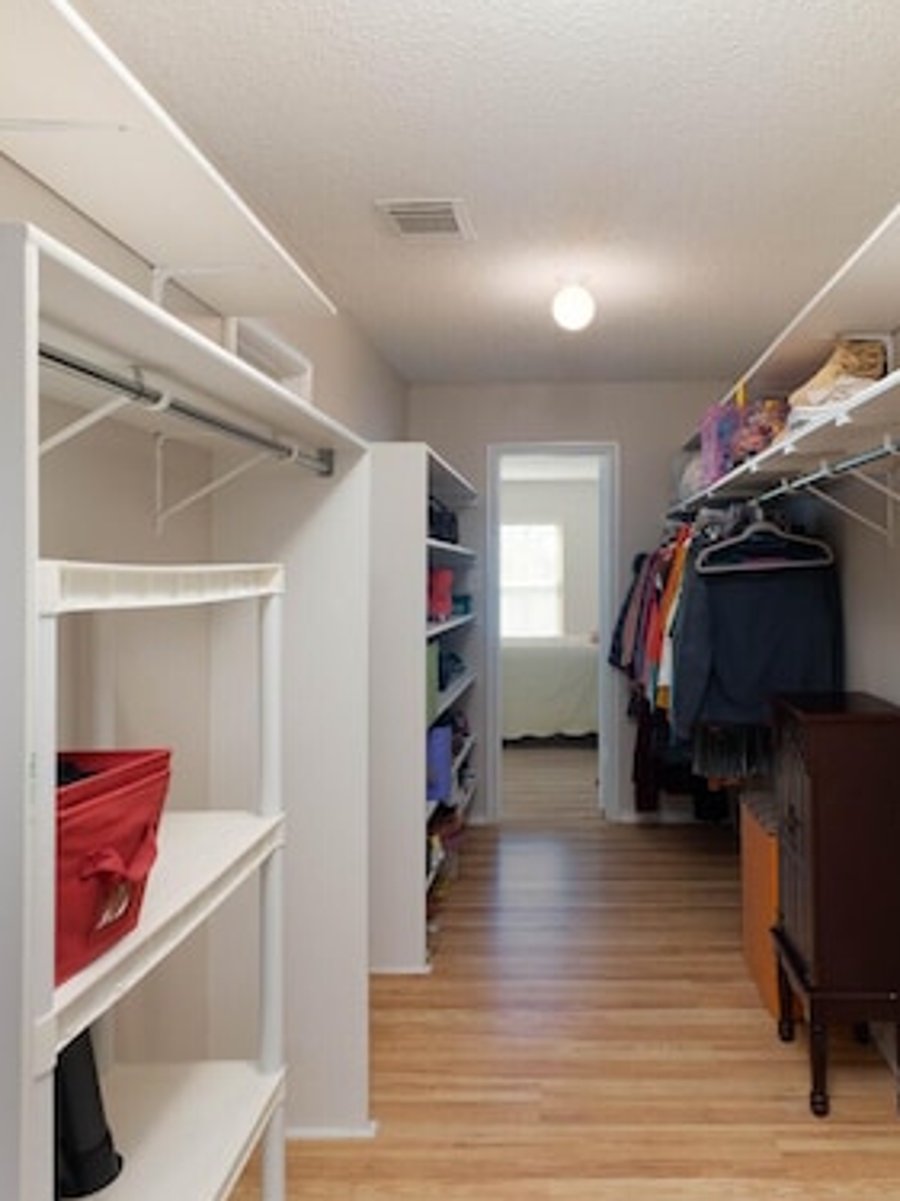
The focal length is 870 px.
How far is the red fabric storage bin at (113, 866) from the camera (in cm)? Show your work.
Edge pixels: (65, 751), (62, 984)
Actual span ~ 26.3 cm
Span in the image = sqrt((65 - 62)**2 + (984 - 751)**2) = 233 px
Distance from the camera = focal length * actual span / span in the image = 870 * 26.3 / 233 = 98.2 cm
